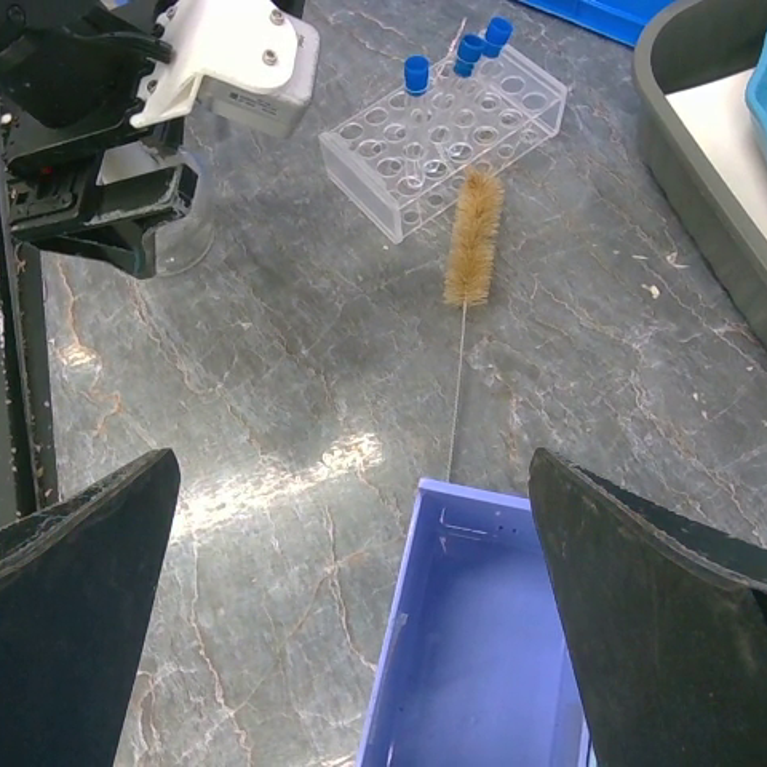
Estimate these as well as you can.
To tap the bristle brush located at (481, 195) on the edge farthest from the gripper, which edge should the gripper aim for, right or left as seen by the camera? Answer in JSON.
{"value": "right"}
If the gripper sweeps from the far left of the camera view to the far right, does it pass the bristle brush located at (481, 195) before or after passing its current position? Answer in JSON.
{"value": "after"}
